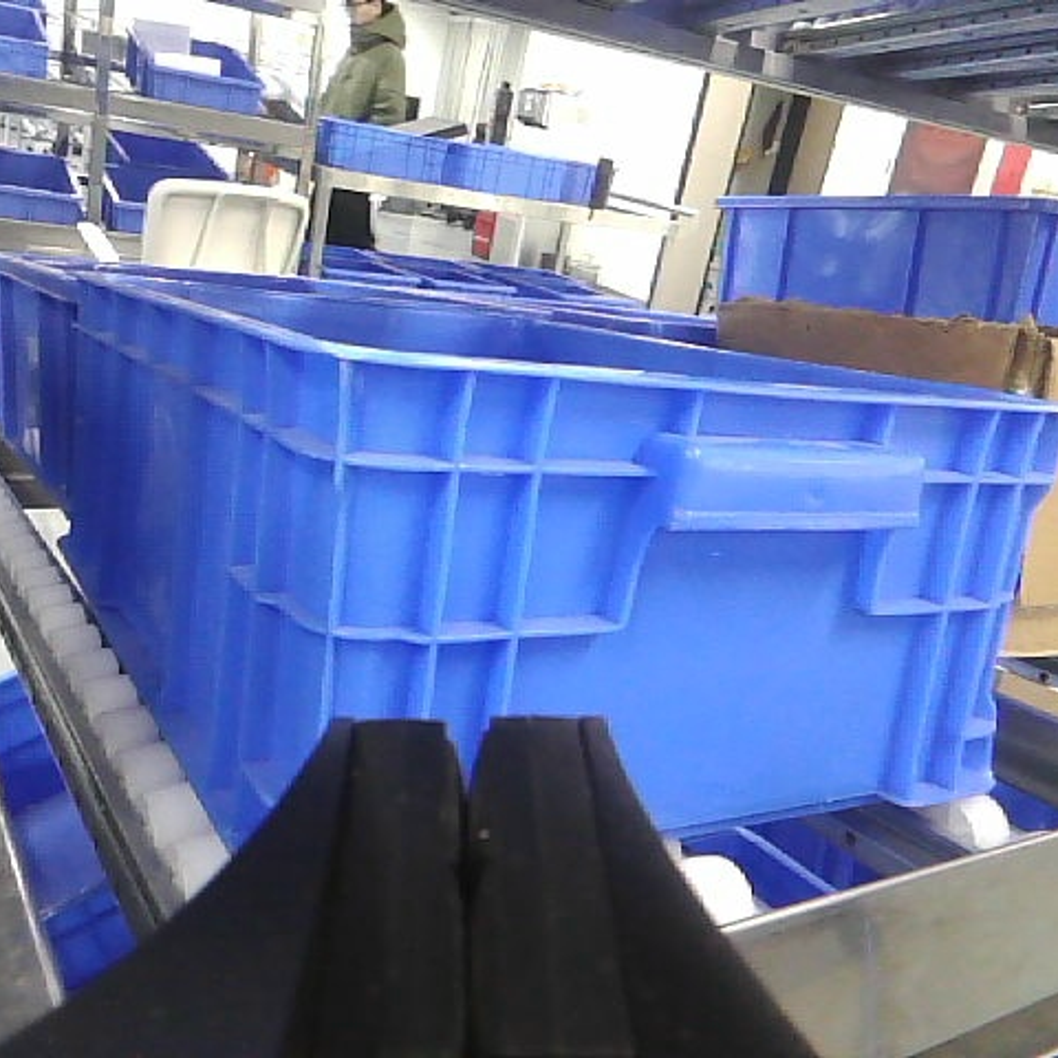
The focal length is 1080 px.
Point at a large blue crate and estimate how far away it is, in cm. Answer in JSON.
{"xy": [516, 554], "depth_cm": 31.0}
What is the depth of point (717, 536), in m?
0.350
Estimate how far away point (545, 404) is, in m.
0.301
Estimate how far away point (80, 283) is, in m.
0.577
